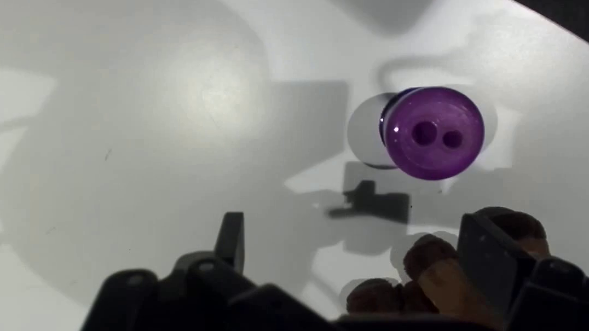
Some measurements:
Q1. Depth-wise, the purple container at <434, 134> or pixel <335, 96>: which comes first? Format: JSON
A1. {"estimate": "purple container at <434, 134>"}

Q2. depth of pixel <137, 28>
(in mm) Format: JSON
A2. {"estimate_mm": 266}

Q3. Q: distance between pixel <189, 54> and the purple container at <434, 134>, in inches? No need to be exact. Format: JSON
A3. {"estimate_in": 6}

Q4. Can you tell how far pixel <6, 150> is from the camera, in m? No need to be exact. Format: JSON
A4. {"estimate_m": 0.30}

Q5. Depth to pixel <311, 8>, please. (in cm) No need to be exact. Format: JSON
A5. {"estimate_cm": 25}

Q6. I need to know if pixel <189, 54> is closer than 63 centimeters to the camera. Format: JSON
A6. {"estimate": true}

